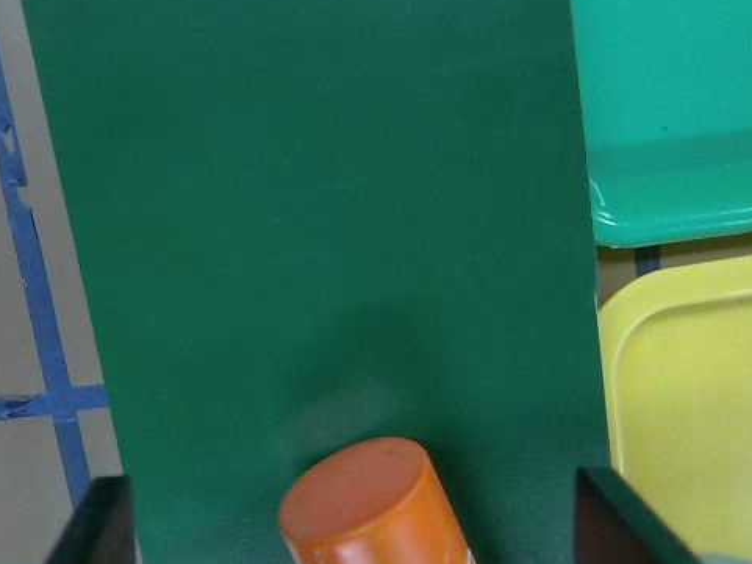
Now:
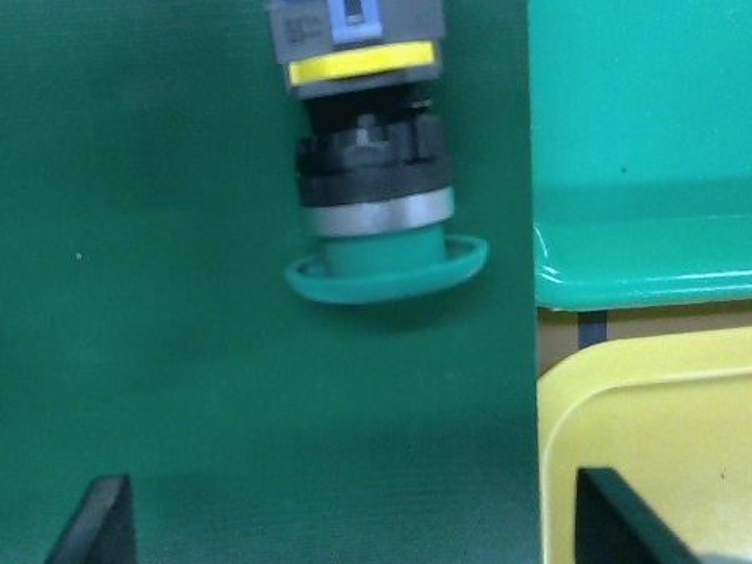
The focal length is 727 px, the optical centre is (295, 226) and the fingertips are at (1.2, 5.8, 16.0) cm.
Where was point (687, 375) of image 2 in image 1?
[732, 294]
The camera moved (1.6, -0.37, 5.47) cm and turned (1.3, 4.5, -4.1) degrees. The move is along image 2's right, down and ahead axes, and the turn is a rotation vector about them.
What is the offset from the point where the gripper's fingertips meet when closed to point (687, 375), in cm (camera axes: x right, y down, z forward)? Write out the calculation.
Match in image 1: (732, 294)
Lens distortion: small
With the camera's turn undone = (732, 294) rotated by (-1.3, -4.5, 4.1) degrees = (653, 335)
Shift in y = 335 - 375 = -40 px
Pixels from centre = 335 - 226 = 109 px
Depth = (focal length * move down - pixels from centre * move ahead) / shift = (727 * (-0.37) - 109 * 5.47) / (-40) = (-268.99 - 596.23) / (-40) = -865.22 / (-40) = 21.6 cm
Right of the camera = (x - centre x) * depth / focal length = (687 - 295) * 21.6 / 727 = 11.6 cm
Down from the camera = (y - centre y) * depth / focal length = (375 - 226) * 21.6 / 727 = 4.4 cm
Offset = (right, down, depth) - fingertips = (11.6, 4.4, 21.6) - (1.2, 5.8, 16.0) = (10.4, -1.4, 5.6) cm
Is that point where the fingertips would close? no
